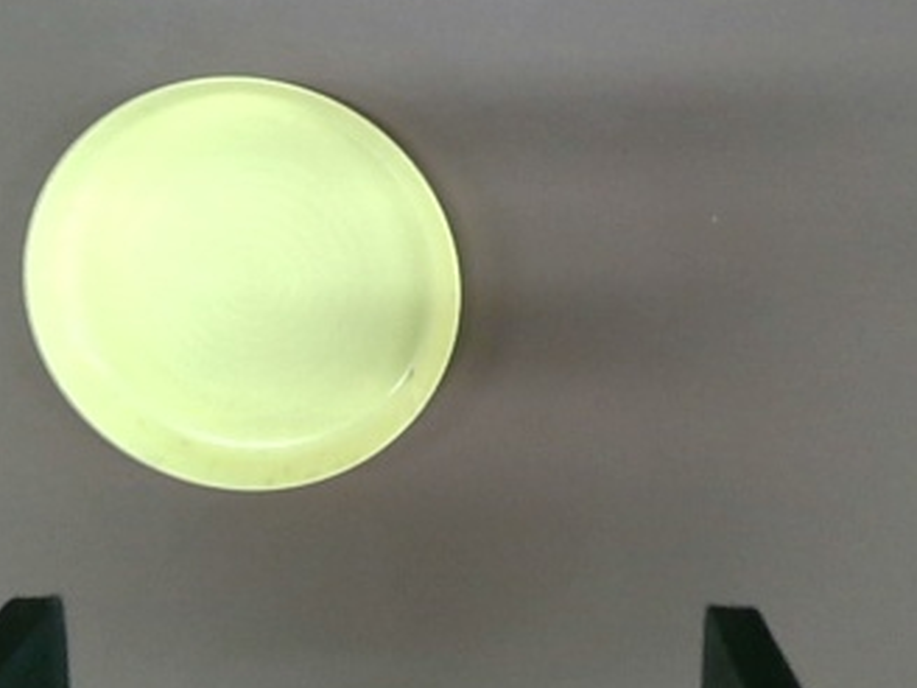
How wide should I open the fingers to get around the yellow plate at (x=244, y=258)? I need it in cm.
18.7 centimetres

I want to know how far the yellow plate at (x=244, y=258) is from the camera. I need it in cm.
47.2 centimetres

